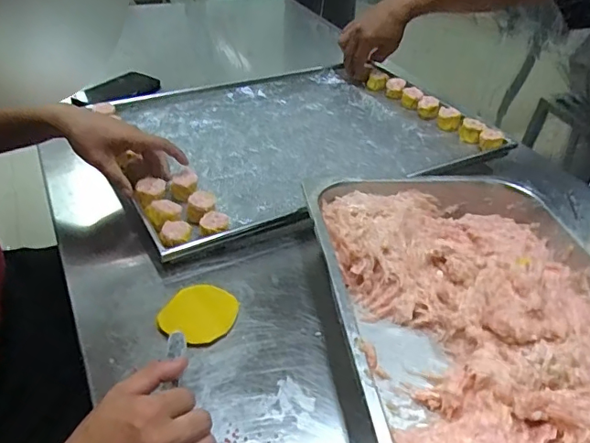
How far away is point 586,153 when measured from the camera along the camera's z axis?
159.4cm

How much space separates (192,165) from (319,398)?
0.420 meters

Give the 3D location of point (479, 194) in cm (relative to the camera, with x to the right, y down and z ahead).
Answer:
(24.9, -3.6, 69.4)

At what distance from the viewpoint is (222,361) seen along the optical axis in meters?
0.508

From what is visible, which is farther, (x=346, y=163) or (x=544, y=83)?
(x=544, y=83)

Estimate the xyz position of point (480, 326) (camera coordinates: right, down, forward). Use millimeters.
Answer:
(188, 106, 523)

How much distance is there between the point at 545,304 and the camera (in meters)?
0.521

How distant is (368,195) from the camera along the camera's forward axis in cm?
65.2

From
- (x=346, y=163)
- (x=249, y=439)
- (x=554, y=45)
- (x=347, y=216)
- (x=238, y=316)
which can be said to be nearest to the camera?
(x=249, y=439)

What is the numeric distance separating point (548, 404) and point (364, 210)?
0.285 metres

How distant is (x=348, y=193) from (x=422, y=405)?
0.906ft

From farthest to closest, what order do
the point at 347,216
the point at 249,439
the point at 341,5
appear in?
the point at 341,5
the point at 347,216
the point at 249,439

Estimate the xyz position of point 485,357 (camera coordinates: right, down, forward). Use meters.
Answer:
(0.180, 0.129, 0.489)

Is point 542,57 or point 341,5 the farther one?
point 341,5

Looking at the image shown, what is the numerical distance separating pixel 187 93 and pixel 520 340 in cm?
71.7

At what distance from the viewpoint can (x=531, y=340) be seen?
1.626 feet

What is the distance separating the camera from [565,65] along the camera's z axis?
1583 mm

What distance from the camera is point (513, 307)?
0.513 m

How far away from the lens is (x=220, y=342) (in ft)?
1.722

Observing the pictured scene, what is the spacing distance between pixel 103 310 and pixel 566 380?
0.475 meters

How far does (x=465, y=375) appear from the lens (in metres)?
0.482

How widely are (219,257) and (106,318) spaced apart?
0.146 metres

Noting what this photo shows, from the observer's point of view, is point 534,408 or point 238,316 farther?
point 238,316
